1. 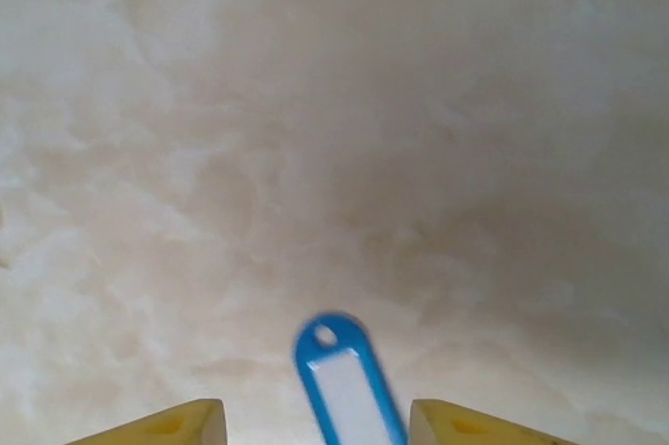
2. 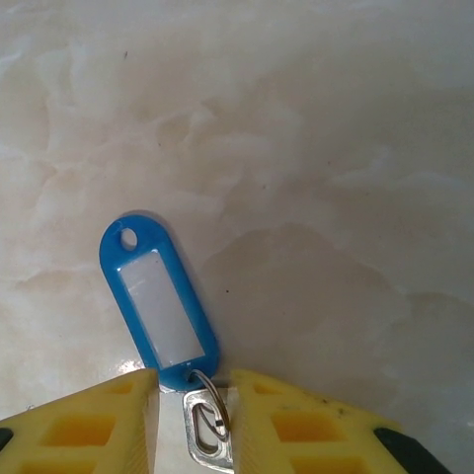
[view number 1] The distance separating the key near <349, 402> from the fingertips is 5.8 cm.
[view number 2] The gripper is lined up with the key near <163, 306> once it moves 0.8 cm to the left and 1.1 cm up.
